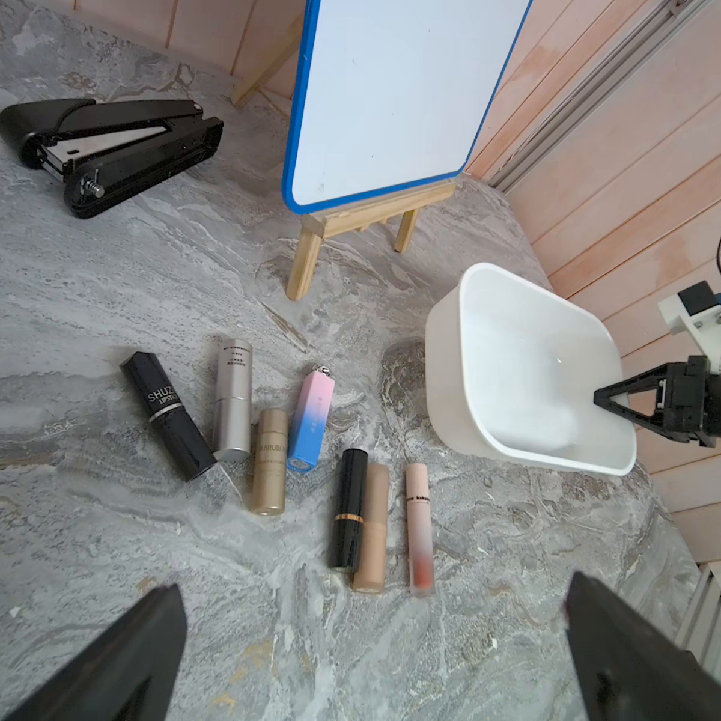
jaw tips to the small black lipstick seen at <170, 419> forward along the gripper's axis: 13.2 cm.
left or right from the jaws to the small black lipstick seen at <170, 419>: Left.
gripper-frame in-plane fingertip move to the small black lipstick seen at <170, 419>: Left by 11.6 cm, down by 4.0 cm.
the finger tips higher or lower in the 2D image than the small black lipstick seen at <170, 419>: Lower.
